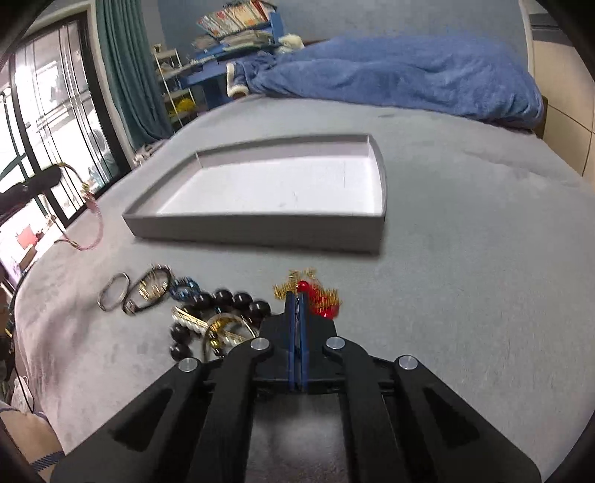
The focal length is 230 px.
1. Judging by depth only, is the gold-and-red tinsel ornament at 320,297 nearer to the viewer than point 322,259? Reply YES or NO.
YES
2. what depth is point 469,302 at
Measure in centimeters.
about 12.6 cm
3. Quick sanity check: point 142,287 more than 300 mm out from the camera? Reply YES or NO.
NO
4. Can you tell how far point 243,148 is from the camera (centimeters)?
about 33.2 cm
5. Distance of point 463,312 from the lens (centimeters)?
about 12.2 cm
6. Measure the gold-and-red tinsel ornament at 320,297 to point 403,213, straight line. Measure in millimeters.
about 125 mm
